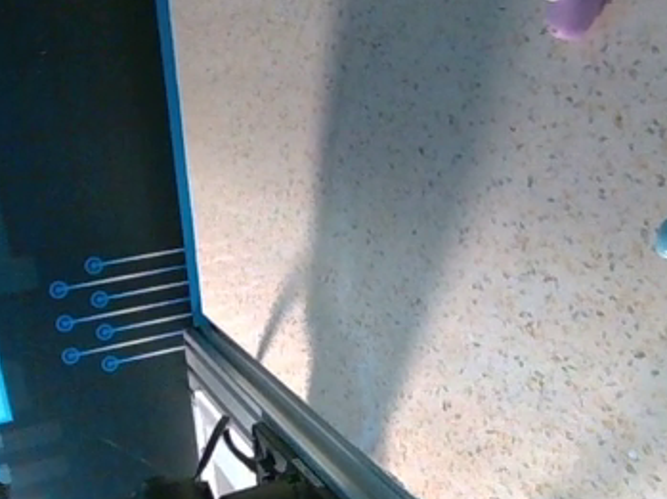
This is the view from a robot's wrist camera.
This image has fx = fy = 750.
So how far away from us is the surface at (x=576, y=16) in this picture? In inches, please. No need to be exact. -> About 10 in
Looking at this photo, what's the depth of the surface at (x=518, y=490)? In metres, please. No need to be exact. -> About 0.33 m
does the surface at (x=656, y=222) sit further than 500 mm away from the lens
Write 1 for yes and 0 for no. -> 0
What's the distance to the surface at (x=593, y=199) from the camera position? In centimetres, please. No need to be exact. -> About 27 cm
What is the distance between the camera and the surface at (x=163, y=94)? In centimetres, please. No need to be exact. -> About 75 cm
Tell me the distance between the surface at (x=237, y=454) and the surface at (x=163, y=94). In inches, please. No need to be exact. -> About 14 in
